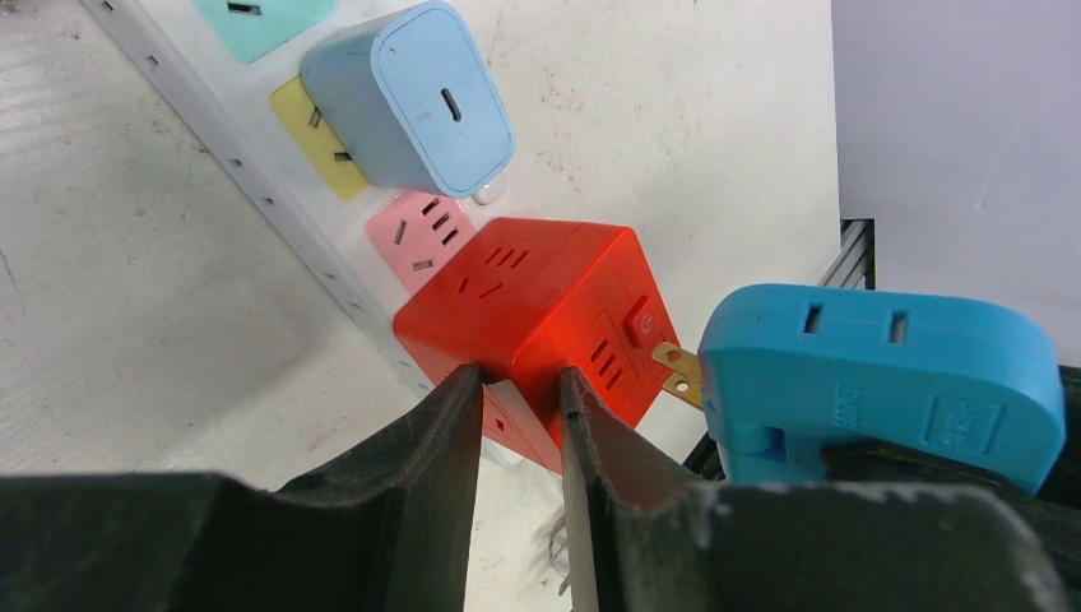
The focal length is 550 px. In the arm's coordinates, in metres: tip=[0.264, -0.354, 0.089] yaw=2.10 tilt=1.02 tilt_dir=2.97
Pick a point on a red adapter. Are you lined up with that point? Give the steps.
Red adapter: pixel (538, 305)
Going straight down, the gripper lands at: (518, 375)
Error right in the image ≈ 0.004 m
Error up in the image ≈ 0.019 m
Image right, in the arm's axes = (cos(yaw), sin(yaw)) = (cos(2.10), sin(2.10)) = (-0.505, 0.863)
Image up, in the arm's axes = (-sin(yaw), cos(yaw)) = (-0.863, -0.505)
Move = error right × image right + error up × image up = 0.004 × (-0.505, 0.863) + 0.019 × (-0.863, -0.505) = (-0.018, -0.006) m
Target = tip + move = (0.264, -0.354) + (-0.018, -0.006) = (0.246, -0.360) m
Distance to move = √((-0.018)² + (-0.006)²) = 0.019 m
Lined up (within 0.02 m)? 0.019 < 0.02, so yes
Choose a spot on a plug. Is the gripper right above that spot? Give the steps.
Plug: pixel (839, 366)
Going straight down, the gripper lands at: (518, 375)
Error right in the image ≈ -0.002 m
Error up in the image ≈ 0.019 m
Image right, in the arm's axes = (cos(yaw), sin(yaw)) = (cos(2.10), sin(2.10)) = (-0.505, 0.863)
Image up, in the arm's axes = (-sin(yaw), cos(yaw)) = (-0.863, -0.505)
Move = error right × image right + error up × image up = -0.002 × (-0.505, 0.863) + 0.019 × (-0.863, -0.505) = (-0.015, -0.011) m
Target = tip + move = (0.264, -0.354) + (-0.015, -0.011) = (0.249, -0.365) m
Distance to move = √((-0.015)² + (-0.011)²) = 0.019 m
Lined up (within 0.02 m)? 0.019 < 0.02, so yes
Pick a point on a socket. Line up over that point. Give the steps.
Socket: pixel (298, 114)
Going straight down, the gripper lands at: (518, 375)
Error right in the image ≈ -0.035 m
Error up in the image ≈ 0.069 m
Image right, in the arm's axes = (cos(yaw), sin(yaw)) = (cos(2.10), sin(2.10)) = (-0.505, 0.863)
Image up, in the arm's axes = (-sin(yaw), cos(yaw)) = (-0.863, -0.505)
Move = error right × image right + error up × image up = -0.035 × (-0.505, 0.863) + 0.069 × (-0.863, -0.505) = (-0.042, -0.065) m
Target = tip + move = (0.264, -0.354) + (-0.042, -0.065) = (0.222, -0.419) m
Distance to move = √((-0.042)² + (-0.065)²) = 0.077 m
Lined up before the move (within 0.02 m)? 0.077 ≥ 0.02, so no
